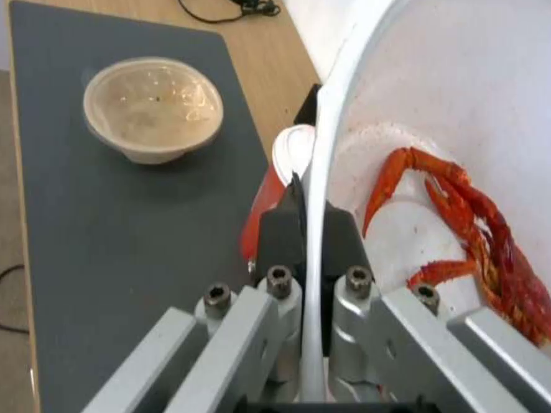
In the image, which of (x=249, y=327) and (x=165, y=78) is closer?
(x=249, y=327)

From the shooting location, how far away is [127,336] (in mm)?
389

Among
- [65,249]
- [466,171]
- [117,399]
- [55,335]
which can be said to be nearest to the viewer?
[117,399]

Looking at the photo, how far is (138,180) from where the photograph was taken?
484 mm

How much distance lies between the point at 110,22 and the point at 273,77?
0.362 m

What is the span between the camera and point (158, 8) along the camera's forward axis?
0.675 metres

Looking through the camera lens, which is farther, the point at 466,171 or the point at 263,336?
the point at 466,171

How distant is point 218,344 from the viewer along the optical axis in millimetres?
67

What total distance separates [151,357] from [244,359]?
2.1cm

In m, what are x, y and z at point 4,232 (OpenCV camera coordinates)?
(-0.965, 0.070, 1.070)

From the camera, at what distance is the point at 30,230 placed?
1.280 ft

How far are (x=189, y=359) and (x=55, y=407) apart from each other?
36.5 cm

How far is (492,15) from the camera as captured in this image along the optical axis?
0.500 feet

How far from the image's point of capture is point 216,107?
0.531 meters

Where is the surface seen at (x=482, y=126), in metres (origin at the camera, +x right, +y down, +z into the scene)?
(0.134, -0.039, 0.192)

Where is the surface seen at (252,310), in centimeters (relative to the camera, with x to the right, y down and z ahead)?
(-0.6, 2.0, 7.6)

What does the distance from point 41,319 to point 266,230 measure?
0.380 meters

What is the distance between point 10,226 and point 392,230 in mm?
1367

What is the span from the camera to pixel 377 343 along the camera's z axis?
81mm

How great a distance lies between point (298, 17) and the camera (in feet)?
2.979

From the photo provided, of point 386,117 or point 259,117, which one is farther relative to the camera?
point 259,117

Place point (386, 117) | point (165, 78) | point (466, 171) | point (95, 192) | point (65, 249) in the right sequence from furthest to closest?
point (165, 78), point (95, 192), point (65, 249), point (466, 171), point (386, 117)

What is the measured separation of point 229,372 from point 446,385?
0.044m
